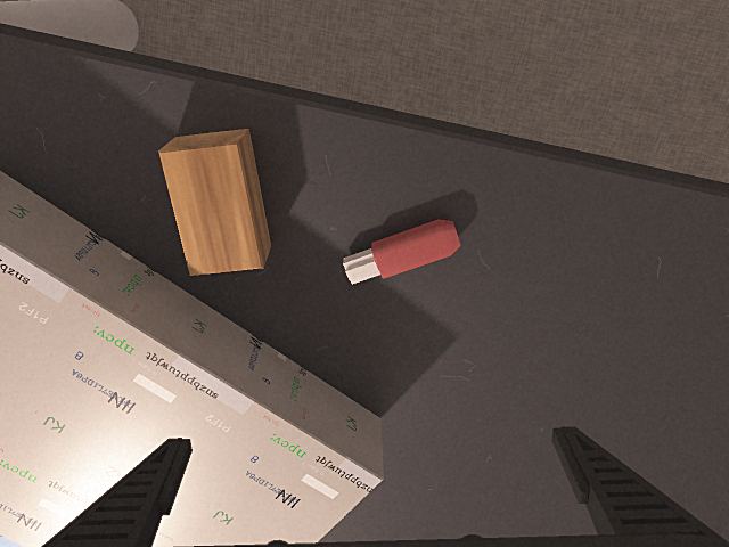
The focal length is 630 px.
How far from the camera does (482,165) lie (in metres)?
0.29

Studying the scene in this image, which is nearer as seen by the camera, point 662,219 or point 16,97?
point 16,97

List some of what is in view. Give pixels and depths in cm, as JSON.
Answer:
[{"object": "plug", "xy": [403, 251], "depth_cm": 29.0}, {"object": "box", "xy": [149, 382], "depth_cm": 27.7}, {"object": "block", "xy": [216, 201], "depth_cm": 26.4}]

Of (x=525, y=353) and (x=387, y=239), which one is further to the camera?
(x=525, y=353)

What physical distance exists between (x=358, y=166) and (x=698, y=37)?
958 mm

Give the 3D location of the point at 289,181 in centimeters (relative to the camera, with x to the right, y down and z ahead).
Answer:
(-3.4, -4.2, 28.9)

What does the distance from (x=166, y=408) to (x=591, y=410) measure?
22.2cm

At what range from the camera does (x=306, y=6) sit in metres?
0.99

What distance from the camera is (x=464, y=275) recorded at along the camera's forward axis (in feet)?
1.01

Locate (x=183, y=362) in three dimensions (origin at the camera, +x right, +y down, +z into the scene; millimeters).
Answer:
(-78, 39, 273)

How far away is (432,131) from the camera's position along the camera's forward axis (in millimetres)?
281

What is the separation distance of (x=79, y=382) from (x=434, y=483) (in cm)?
20.2

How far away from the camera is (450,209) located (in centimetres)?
29.5

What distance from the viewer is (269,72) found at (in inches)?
40.43

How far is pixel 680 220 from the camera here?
0.30 meters

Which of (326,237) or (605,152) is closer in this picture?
(326,237)

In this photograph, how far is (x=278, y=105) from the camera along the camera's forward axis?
275 millimetres

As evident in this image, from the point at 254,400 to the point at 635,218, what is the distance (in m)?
0.20
